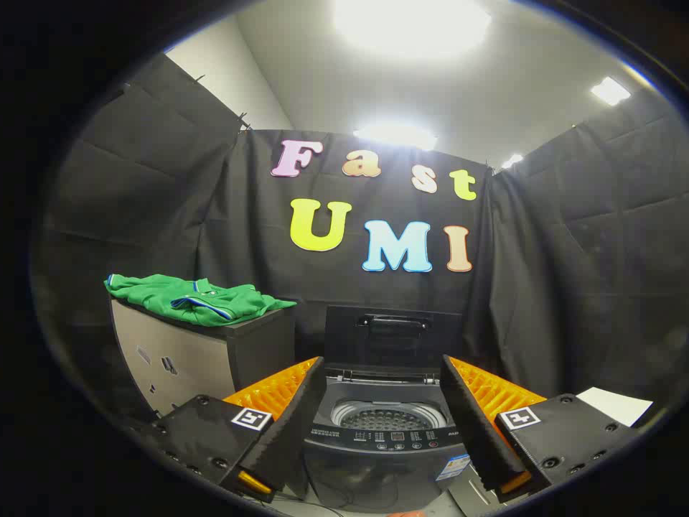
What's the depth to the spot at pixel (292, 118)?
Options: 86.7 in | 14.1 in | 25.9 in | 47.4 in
86.7 in

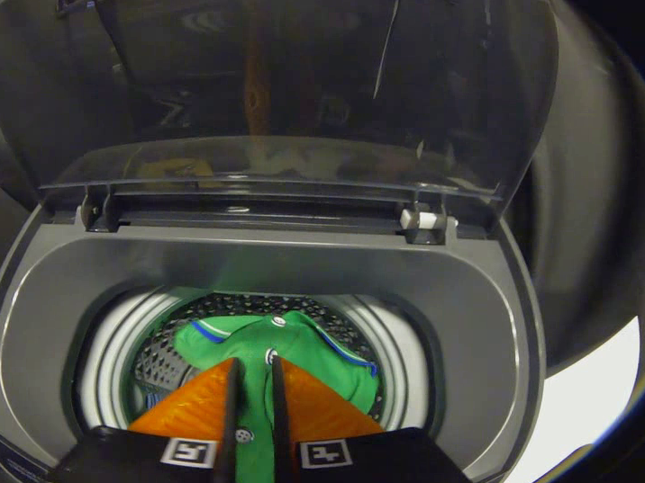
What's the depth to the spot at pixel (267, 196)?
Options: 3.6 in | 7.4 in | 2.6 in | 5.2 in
7.4 in

